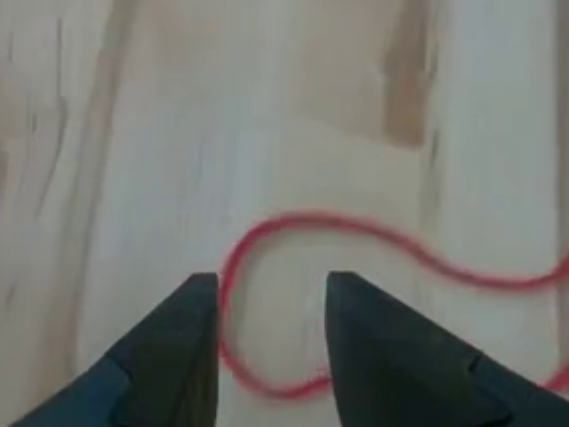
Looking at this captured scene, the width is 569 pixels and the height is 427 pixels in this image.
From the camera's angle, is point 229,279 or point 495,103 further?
point 495,103

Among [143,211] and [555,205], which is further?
[555,205]

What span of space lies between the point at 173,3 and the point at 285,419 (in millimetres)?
103

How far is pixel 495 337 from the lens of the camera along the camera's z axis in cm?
17.3

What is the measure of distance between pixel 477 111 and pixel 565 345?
0.07 meters

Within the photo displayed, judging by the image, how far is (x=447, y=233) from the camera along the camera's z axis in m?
0.17

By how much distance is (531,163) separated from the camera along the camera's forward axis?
191 mm

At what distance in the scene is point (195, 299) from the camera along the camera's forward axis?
0.09 meters

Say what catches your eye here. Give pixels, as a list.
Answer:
- red rubber band (477, 297)

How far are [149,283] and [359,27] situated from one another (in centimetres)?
9.2

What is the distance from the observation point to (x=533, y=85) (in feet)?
0.65

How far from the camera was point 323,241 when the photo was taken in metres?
0.16

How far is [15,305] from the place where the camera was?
0.13 meters

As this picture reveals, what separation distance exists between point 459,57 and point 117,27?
0.322ft

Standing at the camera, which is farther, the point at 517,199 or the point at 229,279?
the point at 517,199

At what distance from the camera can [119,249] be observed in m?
0.14

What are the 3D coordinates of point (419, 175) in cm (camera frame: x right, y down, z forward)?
(3.5, -1.0, 17.6)

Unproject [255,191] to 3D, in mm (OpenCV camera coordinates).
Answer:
(-7, -5, 156)
